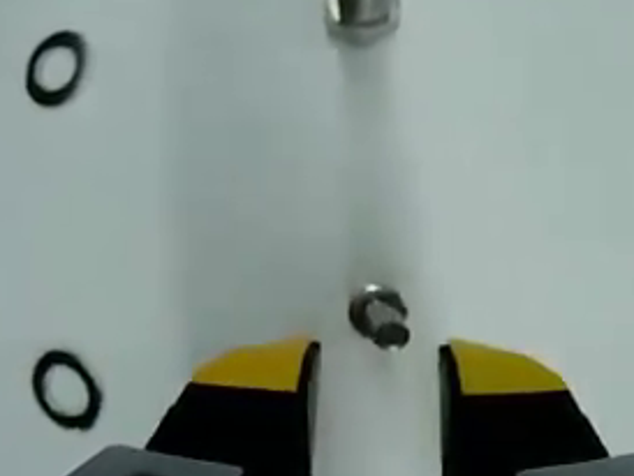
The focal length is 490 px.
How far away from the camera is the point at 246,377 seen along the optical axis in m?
0.09

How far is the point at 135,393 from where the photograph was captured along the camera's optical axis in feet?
0.60

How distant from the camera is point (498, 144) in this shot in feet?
0.59

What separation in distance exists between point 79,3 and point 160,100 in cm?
7.0

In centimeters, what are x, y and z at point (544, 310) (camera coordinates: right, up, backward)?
(8.7, -3.2, -17.7)

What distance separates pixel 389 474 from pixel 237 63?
17.5 cm

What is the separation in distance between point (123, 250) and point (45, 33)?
0.363 ft

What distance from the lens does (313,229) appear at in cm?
18.2

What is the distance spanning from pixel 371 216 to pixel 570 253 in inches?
3.20

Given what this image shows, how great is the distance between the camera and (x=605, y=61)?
179mm

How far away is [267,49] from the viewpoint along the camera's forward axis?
0.19 metres

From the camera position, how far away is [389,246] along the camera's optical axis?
0.18 metres

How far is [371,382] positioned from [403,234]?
0.06 metres

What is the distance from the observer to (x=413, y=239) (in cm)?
18.0

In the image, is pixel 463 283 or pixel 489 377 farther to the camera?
pixel 463 283

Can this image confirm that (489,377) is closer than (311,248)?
Yes

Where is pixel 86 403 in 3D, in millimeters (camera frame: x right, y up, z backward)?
(-96, -74, -183)

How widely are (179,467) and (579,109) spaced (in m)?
0.19

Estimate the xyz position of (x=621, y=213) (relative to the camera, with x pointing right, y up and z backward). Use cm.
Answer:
(12.5, 0.5, -17.7)

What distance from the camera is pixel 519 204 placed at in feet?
0.59

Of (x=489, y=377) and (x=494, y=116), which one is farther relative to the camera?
(x=494, y=116)
